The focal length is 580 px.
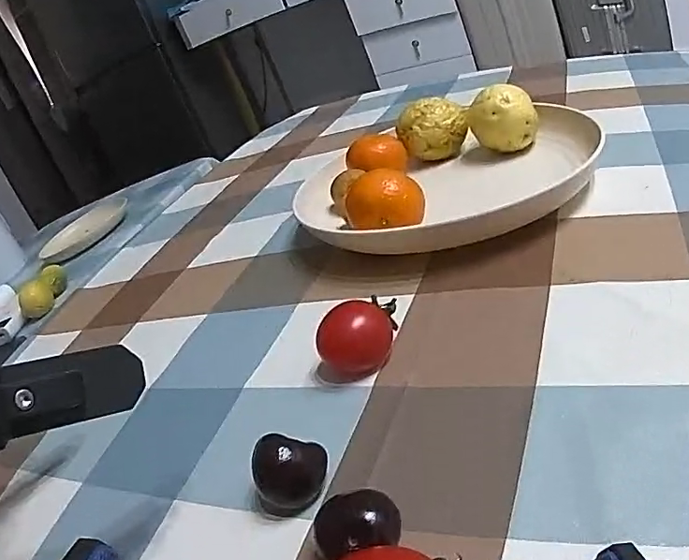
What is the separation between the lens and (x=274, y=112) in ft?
8.157

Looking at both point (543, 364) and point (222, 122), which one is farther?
point (222, 122)

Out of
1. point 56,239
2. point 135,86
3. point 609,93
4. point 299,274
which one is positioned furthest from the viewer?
point 135,86

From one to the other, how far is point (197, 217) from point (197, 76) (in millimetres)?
1860

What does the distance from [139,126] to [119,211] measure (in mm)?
1426

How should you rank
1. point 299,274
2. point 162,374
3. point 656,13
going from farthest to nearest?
point 656,13, point 299,274, point 162,374

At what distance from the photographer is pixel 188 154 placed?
228.1cm

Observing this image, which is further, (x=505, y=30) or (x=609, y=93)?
(x=505, y=30)

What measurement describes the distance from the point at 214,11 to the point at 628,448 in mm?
2098

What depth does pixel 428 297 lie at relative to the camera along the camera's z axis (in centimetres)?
27.2

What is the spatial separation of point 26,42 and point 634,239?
9.093 feet

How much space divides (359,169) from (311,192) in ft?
0.122

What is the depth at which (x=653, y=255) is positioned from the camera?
241 millimetres

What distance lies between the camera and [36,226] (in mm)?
2895

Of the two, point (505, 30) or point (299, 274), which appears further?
point (505, 30)

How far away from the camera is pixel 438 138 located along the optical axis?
1.292 ft

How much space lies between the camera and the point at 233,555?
0.584ft

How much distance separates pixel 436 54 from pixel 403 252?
1731 mm

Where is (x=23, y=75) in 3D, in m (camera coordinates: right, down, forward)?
(-1.506, -1.051, 2.328)

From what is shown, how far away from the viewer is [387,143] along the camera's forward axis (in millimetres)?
394

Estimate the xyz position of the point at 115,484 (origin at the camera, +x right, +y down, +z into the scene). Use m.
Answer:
(-0.105, 0.089, 0.235)

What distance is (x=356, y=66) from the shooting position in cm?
236.2

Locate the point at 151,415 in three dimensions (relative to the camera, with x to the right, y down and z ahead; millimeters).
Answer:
(-97, 65, 271)
